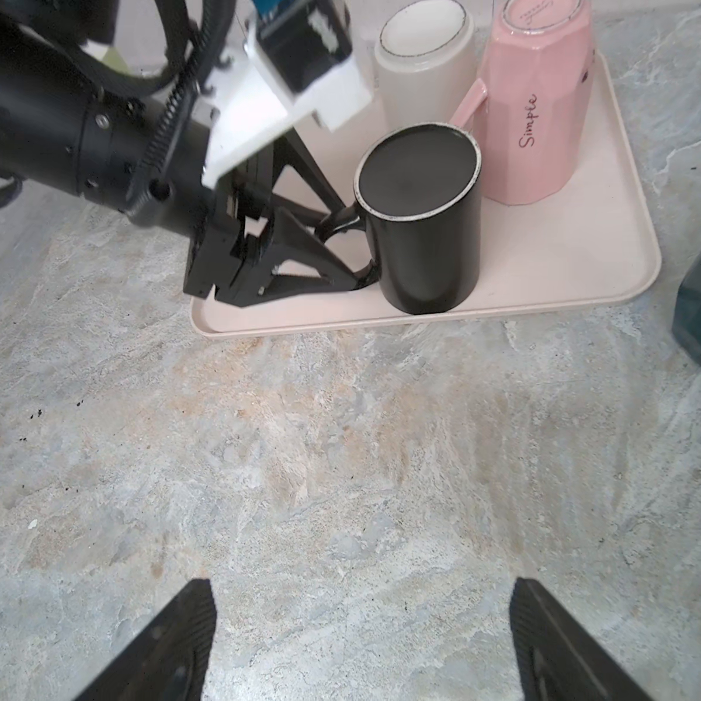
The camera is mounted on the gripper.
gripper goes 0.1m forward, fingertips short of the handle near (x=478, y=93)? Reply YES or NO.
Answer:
YES
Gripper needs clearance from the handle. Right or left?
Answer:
Left
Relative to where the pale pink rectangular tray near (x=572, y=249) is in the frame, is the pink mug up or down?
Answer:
Up
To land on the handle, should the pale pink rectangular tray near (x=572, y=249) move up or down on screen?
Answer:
Up
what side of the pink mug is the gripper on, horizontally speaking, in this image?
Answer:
Left
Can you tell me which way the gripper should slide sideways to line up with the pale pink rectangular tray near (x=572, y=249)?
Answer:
Right
